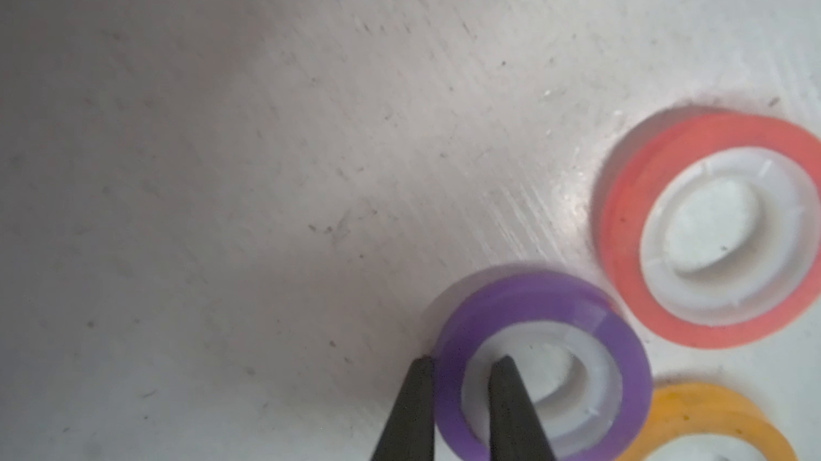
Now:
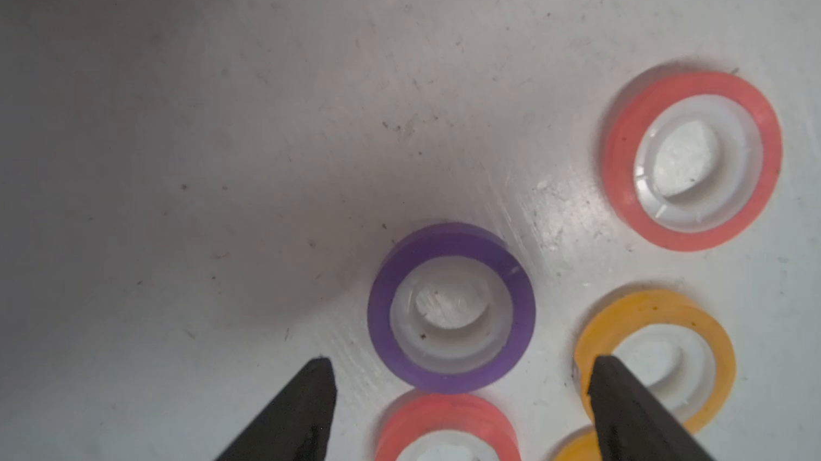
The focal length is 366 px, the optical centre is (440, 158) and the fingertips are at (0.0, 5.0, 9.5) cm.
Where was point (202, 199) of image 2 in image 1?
[112, 336]
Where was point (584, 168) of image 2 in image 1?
[576, 251]
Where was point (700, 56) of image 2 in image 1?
[722, 89]
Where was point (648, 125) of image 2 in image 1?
[654, 201]
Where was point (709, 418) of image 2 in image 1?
out of view
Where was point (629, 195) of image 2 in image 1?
[638, 288]
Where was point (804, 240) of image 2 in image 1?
out of view
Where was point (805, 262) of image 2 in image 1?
out of view
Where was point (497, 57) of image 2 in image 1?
[442, 128]
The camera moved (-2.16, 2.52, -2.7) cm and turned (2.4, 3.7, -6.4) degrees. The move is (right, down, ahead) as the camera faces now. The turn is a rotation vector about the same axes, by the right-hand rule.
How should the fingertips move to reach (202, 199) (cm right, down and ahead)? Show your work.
In image 1: (112, 336)
Lens distortion: small
With the camera's turn undone = (112, 336) rotated by (-2.4, -3.7, 6.4) degrees = (38, 325)
Shift in x = 38 − 202 = -164 px
Pixels from centre = 38 − 440 = -402 px
Depth = (focal length × move right − pixels from centre × move ahead) ÷ shift = (366 × (-2.16) − (-402) × (-2.7)) ÷ (-164) = (-790.56 − 1085.4) ÷ (-164) = -1875.96 ÷ (-164) = 11.4 cm
Right of the camera = (x − centre x) × depth ÷ focal length = (202 − 440) × 11.4 ÷ 366 = -7.4 cm
Down from the camera = (y − centre y) × depth ÷ focal length = (199 − 158) × 11.4 ÷ 366 = 1.3 cm
From the fingertips = (right, down, depth) − fingertips = (-7.4, 1.3, 11.4) − (0.0, 5.0, 9.5) = (-7.4, -3.7, 1.9) cm
If I closed now, would that point be between the fingertips? no
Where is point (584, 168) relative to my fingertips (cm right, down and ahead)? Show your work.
In image 1: (576, 251)
Lens distortion: small
With the camera's turn undone = (576, 251) rotated by (-2.4, -3.7, 6.4) degrees = (539, 279)
Shift in y = 279 − 168 = 111 px
Pixels from centre = 279 − 158 = 121 px
Depth = (focal length × move down − pixels from centre × move ahead) ÷ shift = (366 × 2.52 − 121 × (-2.7)) ÷ 111 = (922.32 − (-326.7)) ÷ 111 = 1249.02 ÷ 111 = 11.3 cm
Right of the camera = (x − centre x) × depth ÷ focal length = (584 − 440) × 11.3 ÷ 366 = 4.4 cm
Down from the camera = (y − centre y) × depth ÷ focal length = (168 − 158) × 11.3 ÷ 366 = 0.3 cm
From the fingertips = (right, down, depth) − fingertips = (4.4, 0.3, 11.3) − (0.0, 5.0, 9.5) = (4.4, -4.7, 1.8) cm
If I closed now, would that point be between the fingertips? no
